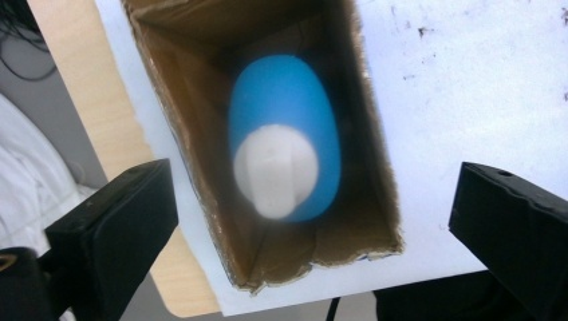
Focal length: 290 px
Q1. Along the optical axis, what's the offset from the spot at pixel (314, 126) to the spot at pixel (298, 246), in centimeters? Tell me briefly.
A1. 5.2 cm farther.

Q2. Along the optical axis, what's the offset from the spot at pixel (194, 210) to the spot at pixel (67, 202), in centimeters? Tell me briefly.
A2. 72.7 cm farther.

